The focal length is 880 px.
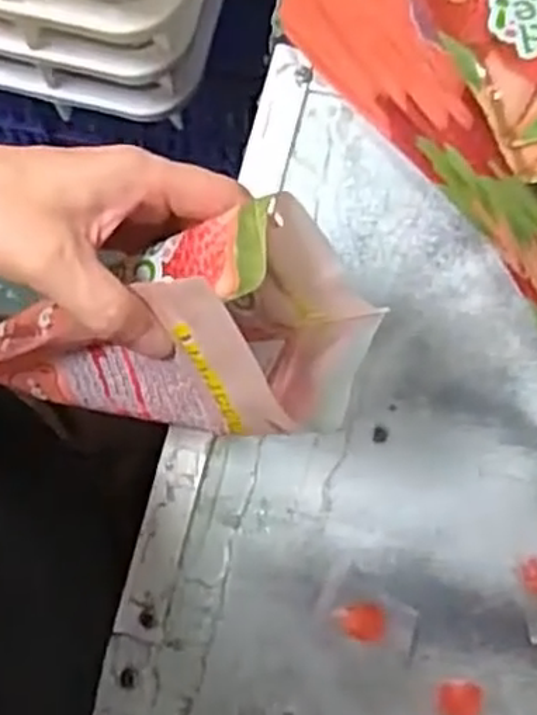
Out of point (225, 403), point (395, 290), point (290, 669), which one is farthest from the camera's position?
point (395, 290)

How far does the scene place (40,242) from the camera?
33.0 cm

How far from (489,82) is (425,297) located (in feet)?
0.403

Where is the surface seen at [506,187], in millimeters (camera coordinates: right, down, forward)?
(133, -94, 493)

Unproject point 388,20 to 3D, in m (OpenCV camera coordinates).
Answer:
(0.071, -0.200, 0.526)

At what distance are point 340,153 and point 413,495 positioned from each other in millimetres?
207

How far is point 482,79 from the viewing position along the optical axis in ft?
1.607

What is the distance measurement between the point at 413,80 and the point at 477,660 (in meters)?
0.325

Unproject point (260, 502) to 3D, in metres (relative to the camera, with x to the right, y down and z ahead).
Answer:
(-0.004, 0.080, 0.482)

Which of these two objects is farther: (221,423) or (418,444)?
(418,444)

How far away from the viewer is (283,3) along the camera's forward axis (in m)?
0.541

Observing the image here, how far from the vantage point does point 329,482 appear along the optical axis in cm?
48.5

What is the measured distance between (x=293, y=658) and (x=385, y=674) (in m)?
0.049

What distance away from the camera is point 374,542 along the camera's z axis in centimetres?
47.8

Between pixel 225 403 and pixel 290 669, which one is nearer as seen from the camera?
pixel 225 403

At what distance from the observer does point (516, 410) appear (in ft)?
1.621

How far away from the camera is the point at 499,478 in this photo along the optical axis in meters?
0.488

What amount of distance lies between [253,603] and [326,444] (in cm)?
9.5

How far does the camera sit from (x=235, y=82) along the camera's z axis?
0.803 metres

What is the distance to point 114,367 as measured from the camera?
14.97 inches

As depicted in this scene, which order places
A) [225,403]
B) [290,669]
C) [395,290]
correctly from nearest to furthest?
1. [225,403]
2. [290,669]
3. [395,290]

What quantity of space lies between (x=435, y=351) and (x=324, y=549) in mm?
129
